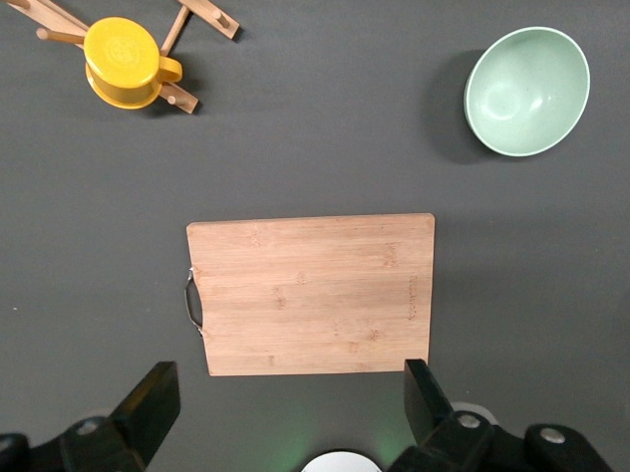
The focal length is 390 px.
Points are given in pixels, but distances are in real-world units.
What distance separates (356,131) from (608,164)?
330 mm

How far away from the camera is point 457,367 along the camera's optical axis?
0.583 meters

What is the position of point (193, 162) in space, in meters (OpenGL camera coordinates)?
(-0.158, 0.095, -0.504)

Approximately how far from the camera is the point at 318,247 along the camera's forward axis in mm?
518

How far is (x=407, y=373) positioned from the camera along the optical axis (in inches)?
5.56

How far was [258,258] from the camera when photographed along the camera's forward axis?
1.723ft

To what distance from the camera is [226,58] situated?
1.533 feet

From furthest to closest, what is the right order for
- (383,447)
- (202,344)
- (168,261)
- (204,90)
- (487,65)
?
(383,447), (202,344), (168,261), (204,90), (487,65)

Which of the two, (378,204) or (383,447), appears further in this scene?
(383,447)

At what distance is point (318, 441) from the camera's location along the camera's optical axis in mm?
627

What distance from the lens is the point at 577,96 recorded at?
1.405 ft

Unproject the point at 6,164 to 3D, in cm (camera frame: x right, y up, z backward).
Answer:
(-40.8, 9.4, -50.9)

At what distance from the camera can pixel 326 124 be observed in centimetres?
48.7

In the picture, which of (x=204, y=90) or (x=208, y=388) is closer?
(x=204, y=90)

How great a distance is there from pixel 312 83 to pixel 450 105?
172mm

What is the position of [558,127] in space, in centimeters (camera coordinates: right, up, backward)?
(28.1, 12.5, -44.1)

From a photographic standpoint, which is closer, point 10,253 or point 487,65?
point 487,65

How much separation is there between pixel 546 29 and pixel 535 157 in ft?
0.499

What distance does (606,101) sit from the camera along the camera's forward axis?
47.2 cm

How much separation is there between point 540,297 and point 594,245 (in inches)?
3.91

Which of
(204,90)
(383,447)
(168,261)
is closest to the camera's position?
(204,90)

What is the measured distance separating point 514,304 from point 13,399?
2.598ft

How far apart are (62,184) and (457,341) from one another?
597 mm
